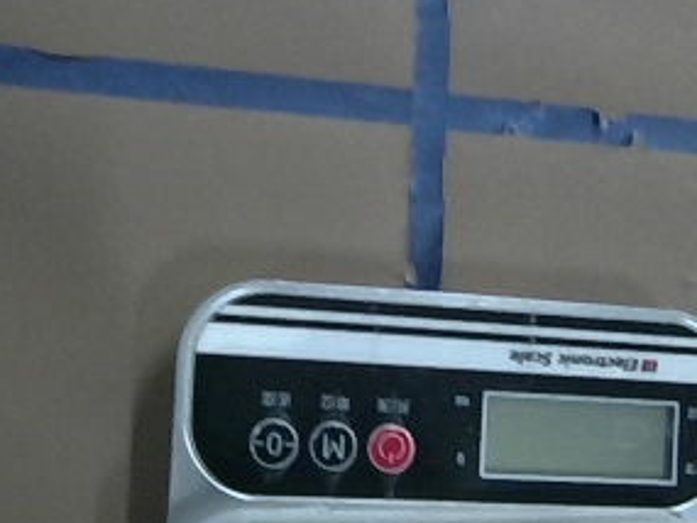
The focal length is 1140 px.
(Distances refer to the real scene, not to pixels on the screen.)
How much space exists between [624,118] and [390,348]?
0.323 feet

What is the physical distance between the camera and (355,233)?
30.3 cm

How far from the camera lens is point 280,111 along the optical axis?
0.300m

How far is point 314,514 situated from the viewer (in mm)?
270

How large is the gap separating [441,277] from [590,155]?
0.055 m

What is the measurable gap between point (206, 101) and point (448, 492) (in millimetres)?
118

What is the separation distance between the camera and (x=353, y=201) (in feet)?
0.996

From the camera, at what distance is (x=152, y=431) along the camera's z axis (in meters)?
0.289

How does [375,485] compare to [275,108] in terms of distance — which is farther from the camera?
[275,108]

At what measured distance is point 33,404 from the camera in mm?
282

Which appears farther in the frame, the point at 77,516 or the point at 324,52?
the point at 324,52

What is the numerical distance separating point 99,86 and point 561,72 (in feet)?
0.408

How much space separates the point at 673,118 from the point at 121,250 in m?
0.158

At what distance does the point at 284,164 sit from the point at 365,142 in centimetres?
2.3

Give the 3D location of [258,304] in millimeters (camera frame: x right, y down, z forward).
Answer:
(-22, 10, 275)

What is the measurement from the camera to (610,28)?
12.57 inches

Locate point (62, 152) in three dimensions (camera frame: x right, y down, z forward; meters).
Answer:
(-0.072, -0.027, 0.287)

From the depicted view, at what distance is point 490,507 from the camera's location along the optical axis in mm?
283

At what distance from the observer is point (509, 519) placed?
0.276 meters

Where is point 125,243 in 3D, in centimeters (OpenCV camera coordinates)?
(-5.6, -0.5, 29.0)

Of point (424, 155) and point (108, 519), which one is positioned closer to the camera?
point (108, 519)
